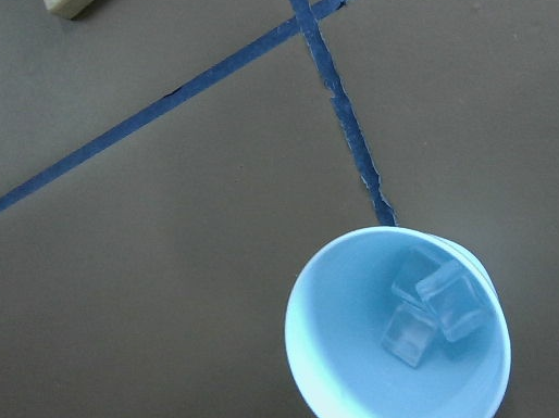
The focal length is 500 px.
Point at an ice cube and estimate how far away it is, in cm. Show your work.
Location: (411, 330)
Opposite edges: (397, 357), (420, 311)
Size in the image = sqrt((420 - 397)^2 + (357 - 311)^2) = 51 px
Real size ≈ 2.4 cm
Depth = focal length * real size / size in the image = 500 * 2.4 / 51 = 23.5 cm
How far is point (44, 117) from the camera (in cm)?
34.8
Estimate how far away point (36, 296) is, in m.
0.35
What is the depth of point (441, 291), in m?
0.23
